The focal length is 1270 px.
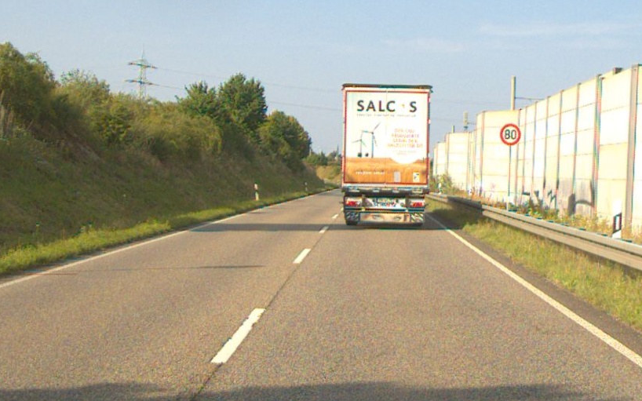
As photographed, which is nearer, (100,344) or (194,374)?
(194,374)

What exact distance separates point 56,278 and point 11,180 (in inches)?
688

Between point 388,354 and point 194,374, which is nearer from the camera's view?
point 194,374

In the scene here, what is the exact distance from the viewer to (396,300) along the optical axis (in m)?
15.8

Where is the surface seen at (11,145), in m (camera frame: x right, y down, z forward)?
(-9.11, -1.55, 38.03)

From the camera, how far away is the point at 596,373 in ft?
32.6

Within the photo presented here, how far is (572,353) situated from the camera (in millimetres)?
11163

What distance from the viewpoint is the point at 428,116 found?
3570cm

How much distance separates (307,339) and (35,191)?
24888 millimetres

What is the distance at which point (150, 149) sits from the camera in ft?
214

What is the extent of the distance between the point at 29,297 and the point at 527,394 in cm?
834

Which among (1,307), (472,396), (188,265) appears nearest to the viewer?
(472,396)

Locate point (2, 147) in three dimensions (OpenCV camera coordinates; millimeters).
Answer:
(-9187, -1458, 37318)

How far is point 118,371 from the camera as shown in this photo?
10.00 meters

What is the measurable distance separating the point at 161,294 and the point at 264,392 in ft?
24.4

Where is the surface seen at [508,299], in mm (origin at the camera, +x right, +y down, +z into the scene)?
(2396, 1205, 16142)

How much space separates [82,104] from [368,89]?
985 inches

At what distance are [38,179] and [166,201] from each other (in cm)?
1523

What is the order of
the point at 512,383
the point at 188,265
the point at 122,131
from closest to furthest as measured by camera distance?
the point at 512,383 → the point at 188,265 → the point at 122,131

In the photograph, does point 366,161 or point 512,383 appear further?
point 366,161

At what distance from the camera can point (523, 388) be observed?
9.36 m

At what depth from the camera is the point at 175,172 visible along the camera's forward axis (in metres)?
67.4

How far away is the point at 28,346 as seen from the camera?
11.4 meters
